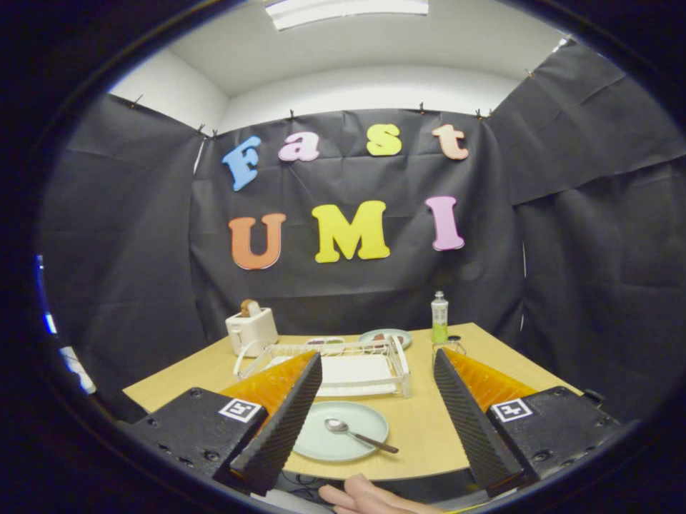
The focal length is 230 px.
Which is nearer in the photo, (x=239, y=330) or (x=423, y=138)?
(x=239, y=330)

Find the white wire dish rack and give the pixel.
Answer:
(353,368)

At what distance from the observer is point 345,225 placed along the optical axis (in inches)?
43.22

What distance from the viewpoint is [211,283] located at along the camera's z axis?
3.566 ft

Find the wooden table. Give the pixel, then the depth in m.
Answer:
(417, 421), 0.307 m

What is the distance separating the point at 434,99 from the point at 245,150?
4.215 feet

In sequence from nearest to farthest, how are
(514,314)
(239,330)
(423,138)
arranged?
(239,330) < (514,314) < (423,138)

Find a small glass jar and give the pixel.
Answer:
(449, 346)

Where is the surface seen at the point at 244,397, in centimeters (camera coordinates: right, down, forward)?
(-4.8, 7.1, 7.7)

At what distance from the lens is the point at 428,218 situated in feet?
3.469

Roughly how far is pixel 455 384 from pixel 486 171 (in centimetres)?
136.0

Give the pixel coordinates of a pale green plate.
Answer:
(339,437)

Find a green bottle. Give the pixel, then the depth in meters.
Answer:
(439, 318), 0.731 meters

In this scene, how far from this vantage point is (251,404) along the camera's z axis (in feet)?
0.219

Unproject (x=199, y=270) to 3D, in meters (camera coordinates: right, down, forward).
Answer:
(-0.808, 0.074, 1.090)

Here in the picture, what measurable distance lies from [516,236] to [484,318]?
541mm

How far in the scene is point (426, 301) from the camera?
40.50 inches

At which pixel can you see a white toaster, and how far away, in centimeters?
(251,330), 70.2 centimeters

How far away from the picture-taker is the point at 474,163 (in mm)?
1033

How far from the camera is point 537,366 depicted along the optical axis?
1.196ft

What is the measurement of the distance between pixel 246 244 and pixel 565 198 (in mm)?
1529

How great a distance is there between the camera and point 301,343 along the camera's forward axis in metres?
0.893
